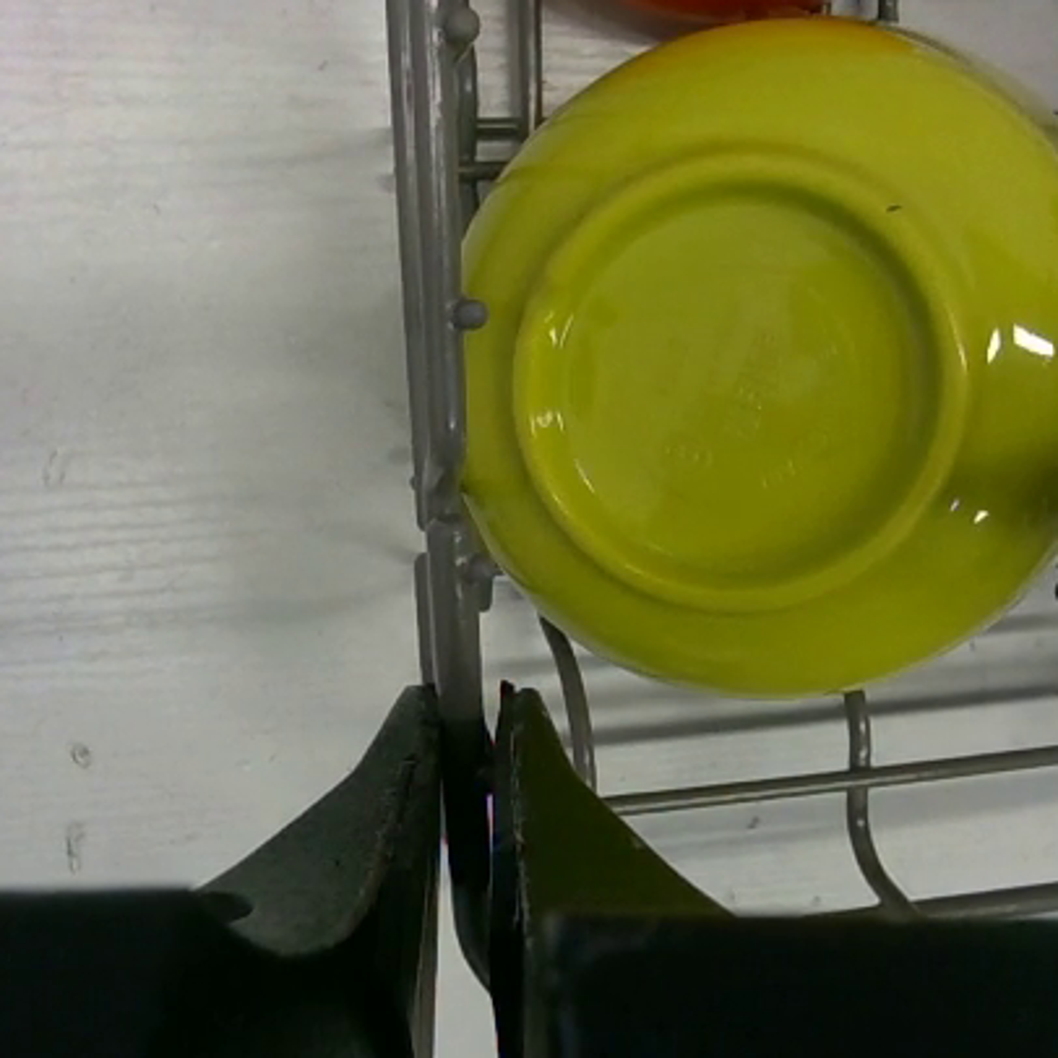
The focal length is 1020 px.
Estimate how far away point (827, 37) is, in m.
0.142
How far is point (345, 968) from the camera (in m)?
0.068
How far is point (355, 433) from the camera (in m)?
0.205
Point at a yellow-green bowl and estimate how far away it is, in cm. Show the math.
Pixel: (803, 353)
Opposite edges: (800, 22), (800, 691)
Span in pixels = 691 − 22 = 669 px
Actual span ≈ 9.8 cm
Depth = focal length × actual span ÷ span in pixels = 1020 × 9.8 ÷ 669 = 14.9 cm
